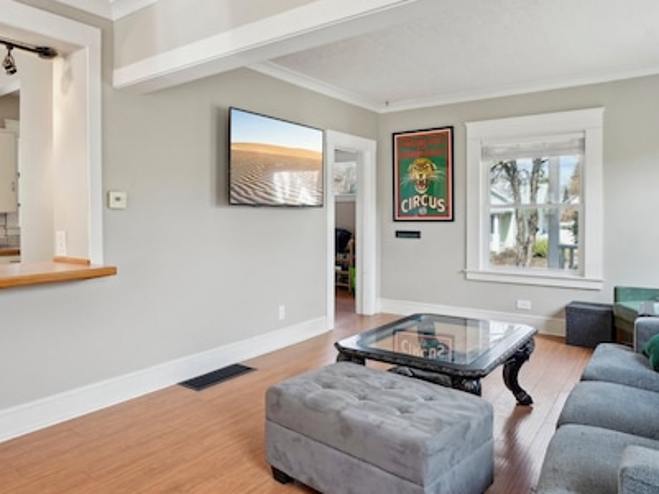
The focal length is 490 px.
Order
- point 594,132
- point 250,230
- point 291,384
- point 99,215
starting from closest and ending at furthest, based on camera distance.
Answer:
point 291,384 → point 99,215 → point 250,230 → point 594,132

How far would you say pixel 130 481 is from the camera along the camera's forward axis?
225cm

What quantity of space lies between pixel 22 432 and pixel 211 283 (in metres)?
1.64

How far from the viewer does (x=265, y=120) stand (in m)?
4.10

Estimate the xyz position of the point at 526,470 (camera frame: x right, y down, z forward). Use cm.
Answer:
(93, 107, 257)

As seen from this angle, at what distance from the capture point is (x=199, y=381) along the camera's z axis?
11.7ft

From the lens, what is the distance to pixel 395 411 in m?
2.07

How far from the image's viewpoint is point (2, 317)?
252 cm

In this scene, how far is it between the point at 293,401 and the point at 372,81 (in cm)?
364

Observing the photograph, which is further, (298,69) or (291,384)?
(298,69)

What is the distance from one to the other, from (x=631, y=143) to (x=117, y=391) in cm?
489

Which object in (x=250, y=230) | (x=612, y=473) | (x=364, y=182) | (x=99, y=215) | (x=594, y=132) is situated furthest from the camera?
(x=364, y=182)

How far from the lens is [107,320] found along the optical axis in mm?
3056

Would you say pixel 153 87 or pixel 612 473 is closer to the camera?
pixel 612 473

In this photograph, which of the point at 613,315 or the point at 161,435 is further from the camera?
the point at 613,315

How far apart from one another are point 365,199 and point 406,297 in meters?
1.29

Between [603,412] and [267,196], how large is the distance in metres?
2.82

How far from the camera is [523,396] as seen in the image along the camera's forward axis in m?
3.38

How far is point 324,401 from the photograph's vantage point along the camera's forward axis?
213cm

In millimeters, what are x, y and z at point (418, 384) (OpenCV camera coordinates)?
(392, 628, 2360)

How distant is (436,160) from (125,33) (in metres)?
3.84

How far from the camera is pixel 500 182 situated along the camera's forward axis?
18.2 feet

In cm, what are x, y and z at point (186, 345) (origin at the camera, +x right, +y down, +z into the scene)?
(-109, 74, 363)
